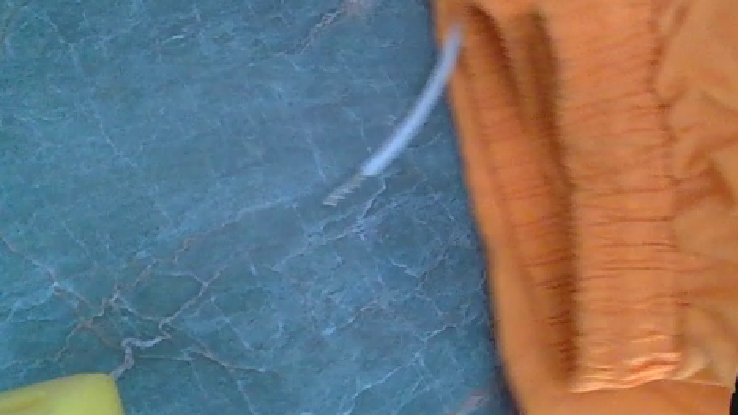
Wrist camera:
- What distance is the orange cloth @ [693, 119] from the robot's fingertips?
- About 0.17 m.
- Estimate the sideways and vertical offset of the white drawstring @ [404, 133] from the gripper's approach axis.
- 0.01 m to the left, 0.03 m down.
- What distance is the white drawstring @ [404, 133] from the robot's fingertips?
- About 0.16 m.
